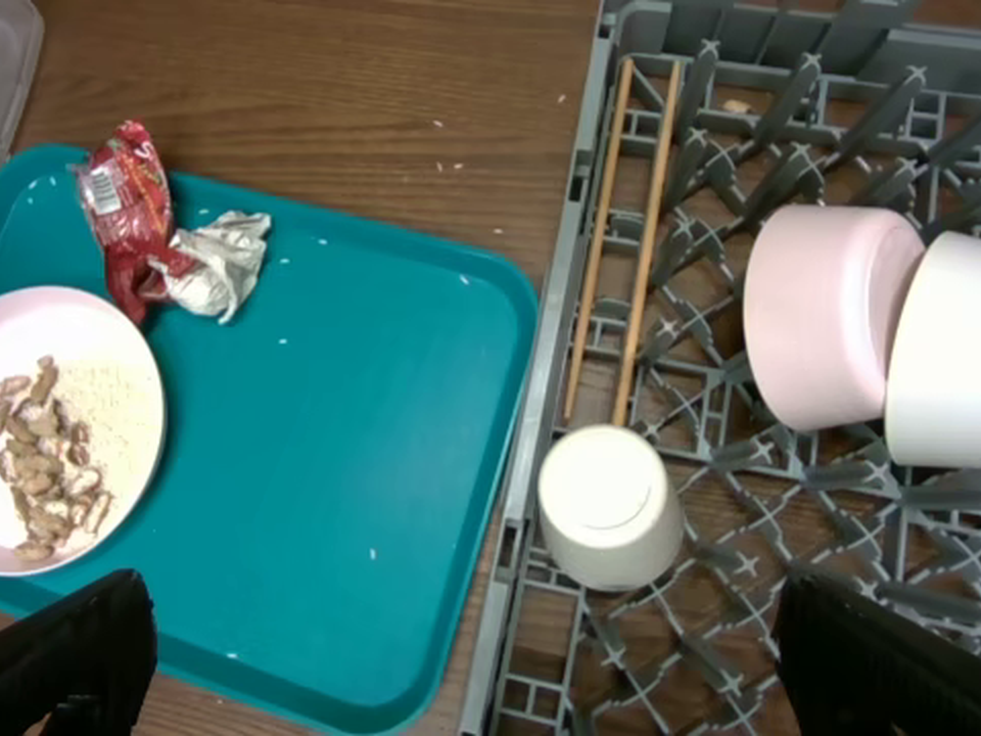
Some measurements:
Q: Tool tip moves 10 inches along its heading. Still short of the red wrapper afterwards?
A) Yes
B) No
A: A
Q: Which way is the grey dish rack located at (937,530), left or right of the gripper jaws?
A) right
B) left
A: A
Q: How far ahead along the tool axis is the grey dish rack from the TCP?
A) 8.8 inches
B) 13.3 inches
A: A
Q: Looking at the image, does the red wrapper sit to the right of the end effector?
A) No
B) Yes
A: A
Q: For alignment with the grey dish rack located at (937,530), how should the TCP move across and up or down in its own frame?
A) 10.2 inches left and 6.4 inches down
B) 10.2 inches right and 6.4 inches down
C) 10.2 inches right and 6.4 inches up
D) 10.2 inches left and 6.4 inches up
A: B
